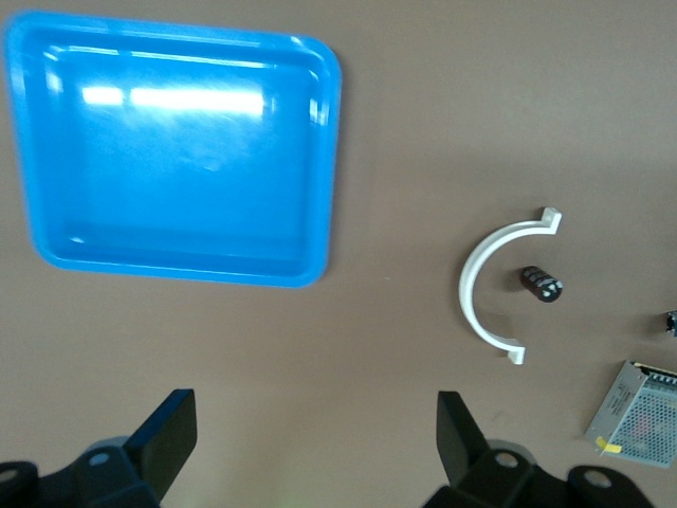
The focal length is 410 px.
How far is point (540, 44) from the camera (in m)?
0.427
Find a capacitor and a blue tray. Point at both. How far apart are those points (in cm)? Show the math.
Capacitor: at (542, 285), depth ≈ 45.9 cm
Blue tray: at (177, 145), depth ≈ 45.3 cm
Difference across the image ≈ 43.6 cm
Depth difference = 45.9 - 45.3 = 0.6 cm
Distance = √(difference across the image² + depth difference²) = √(43.6² + 0.6²) = 43.6 cm
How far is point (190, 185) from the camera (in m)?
0.467
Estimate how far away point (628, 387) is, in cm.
52.6
